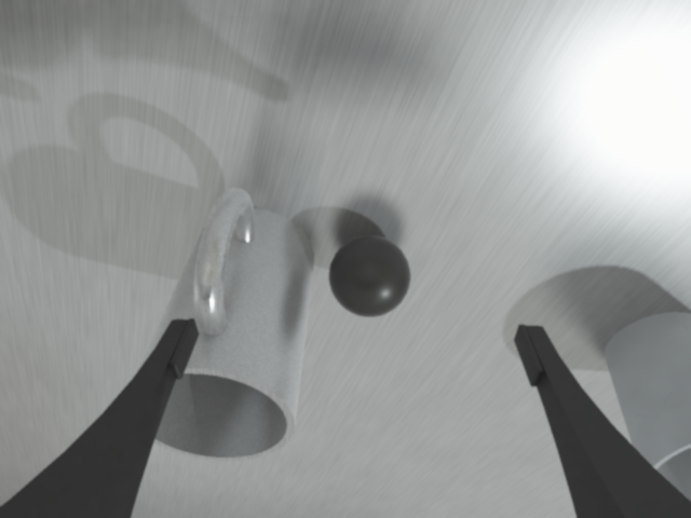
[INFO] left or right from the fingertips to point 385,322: Right
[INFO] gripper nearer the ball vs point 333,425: The ball
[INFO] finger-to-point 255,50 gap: 12 centimeters
